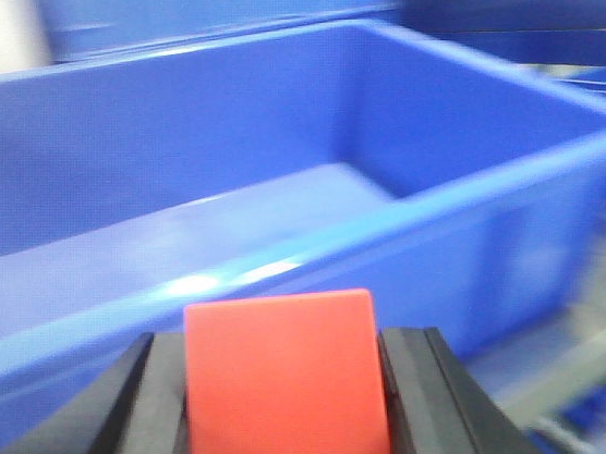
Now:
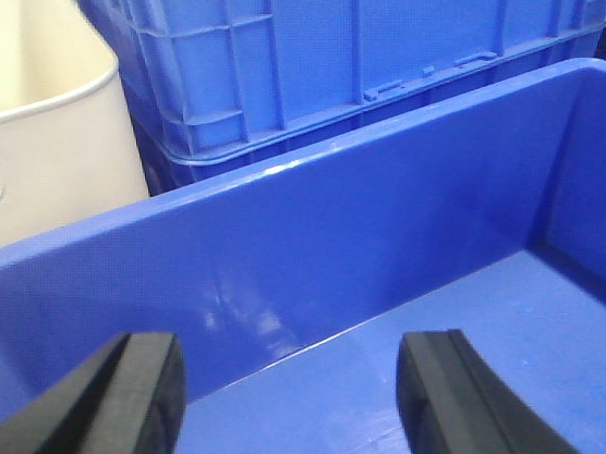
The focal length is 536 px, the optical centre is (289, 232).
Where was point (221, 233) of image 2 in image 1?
[91, 100]
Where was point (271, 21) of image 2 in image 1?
out of view
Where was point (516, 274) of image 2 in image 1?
[325, 175]
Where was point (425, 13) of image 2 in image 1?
out of view
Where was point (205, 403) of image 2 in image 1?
[81, 239]
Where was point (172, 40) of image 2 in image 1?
out of view
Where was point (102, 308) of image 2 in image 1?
[1, 143]
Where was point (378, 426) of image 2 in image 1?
[202, 249]
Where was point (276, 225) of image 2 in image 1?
[133, 102]
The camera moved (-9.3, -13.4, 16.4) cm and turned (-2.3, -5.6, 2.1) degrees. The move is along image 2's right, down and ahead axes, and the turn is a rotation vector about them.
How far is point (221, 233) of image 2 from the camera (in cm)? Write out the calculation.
Match in image 1: (91, 100)
Lens distortion: small
Corrected for the turn = (91, 100) rotated by (2.3, 5.6, -2.1) degrees = (142, 88)
Shift in y = 88 - 233 = -145 px
Pixels from centre = 88 - 232 = -144 px
Depth = (focal length * move down - pixels from centre * move ahead) / shift = (536 * (-13.4) - (-144) * 16.4) / (-145) = (-7182.4 - (-2361.6)) / (-145) = -4820.8 / (-145) = 33.2 cm
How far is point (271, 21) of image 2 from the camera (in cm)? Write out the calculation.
Match in image 1: out of view, so can't triangulate
Depth: about 34.3 cm
